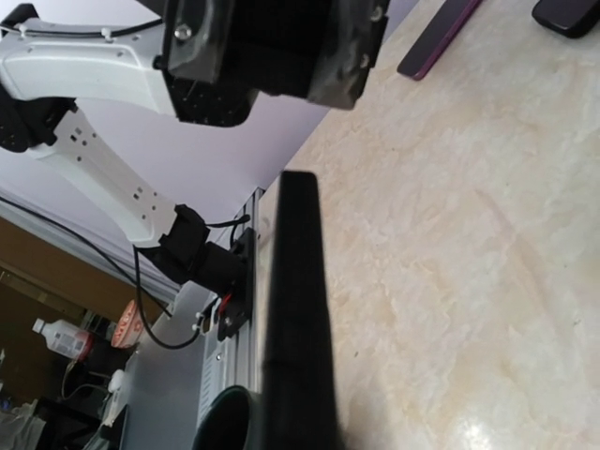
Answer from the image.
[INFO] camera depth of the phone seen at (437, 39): 51.5 cm
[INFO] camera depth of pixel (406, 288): 36.5 cm
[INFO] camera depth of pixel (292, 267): 9.5 cm
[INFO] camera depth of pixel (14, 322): 441.1 cm
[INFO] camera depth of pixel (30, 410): 269.1 cm
